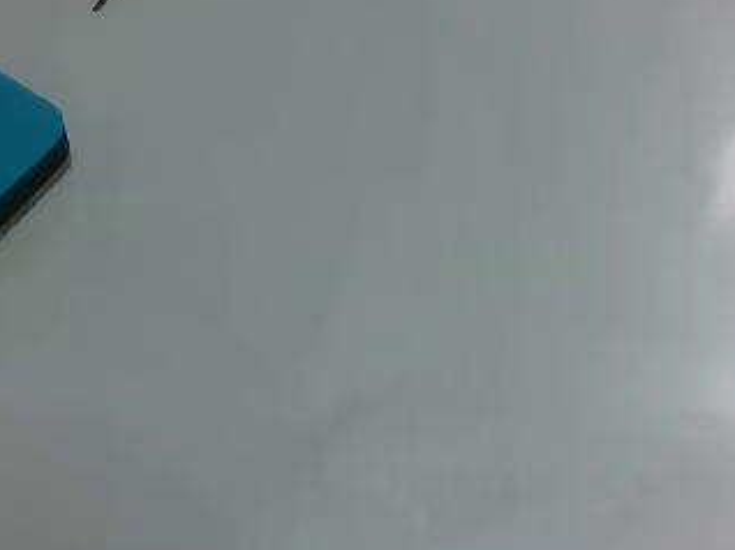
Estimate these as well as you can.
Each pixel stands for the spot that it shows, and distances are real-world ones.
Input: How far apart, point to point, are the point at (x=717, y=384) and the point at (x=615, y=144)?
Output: About 8.5 cm, straight-line.
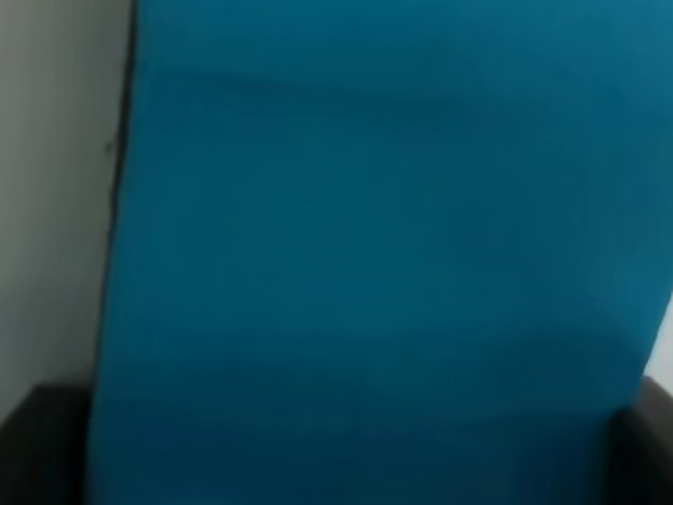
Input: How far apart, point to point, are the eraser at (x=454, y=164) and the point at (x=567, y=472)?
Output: About 3.3 cm, straight-line.
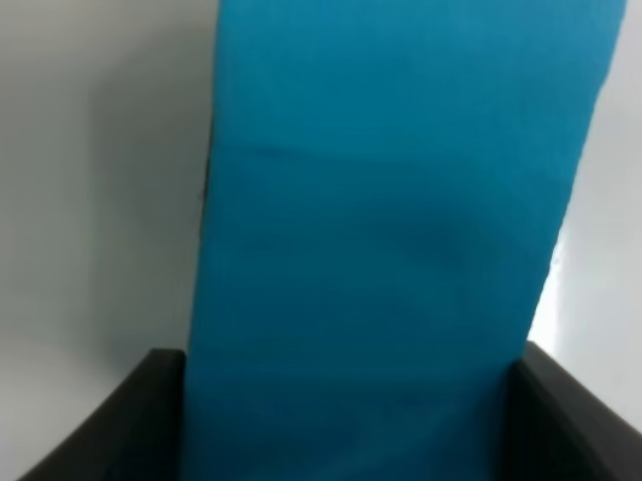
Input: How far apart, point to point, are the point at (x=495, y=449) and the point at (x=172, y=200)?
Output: About 7.6 cm, straight-line.
